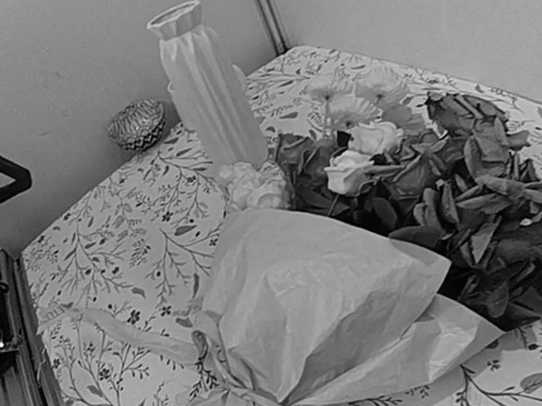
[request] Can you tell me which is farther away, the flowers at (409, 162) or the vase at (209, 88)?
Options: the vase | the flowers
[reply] the vase
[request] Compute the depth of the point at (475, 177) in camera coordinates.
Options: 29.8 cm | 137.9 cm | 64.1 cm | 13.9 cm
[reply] 29.8 cm
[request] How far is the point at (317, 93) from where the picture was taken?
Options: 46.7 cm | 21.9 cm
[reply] 46.7 cm
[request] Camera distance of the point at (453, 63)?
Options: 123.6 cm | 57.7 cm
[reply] 57.7 cm
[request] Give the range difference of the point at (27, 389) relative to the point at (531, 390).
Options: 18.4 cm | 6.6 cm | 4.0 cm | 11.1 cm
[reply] 18.4 cm
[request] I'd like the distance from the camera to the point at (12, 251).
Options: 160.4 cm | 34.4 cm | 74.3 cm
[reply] 74.3 cm
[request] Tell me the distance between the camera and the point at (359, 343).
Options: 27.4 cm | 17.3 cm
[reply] 27.4 cm
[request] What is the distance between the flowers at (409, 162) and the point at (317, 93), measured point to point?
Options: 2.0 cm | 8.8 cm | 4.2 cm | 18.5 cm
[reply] 18.5 cm
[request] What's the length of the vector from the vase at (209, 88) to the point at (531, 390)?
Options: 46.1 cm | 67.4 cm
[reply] 46.1 cm
